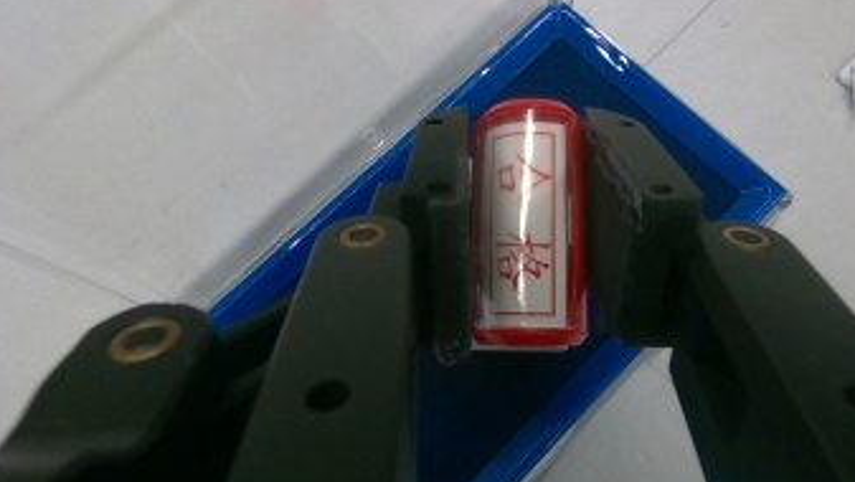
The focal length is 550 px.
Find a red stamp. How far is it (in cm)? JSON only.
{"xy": [528, 237], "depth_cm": 10.3}
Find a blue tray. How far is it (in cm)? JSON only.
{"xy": [711, 176], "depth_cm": 14.5}
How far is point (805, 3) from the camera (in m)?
0.173
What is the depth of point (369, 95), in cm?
17.0
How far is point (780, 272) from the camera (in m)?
0.072
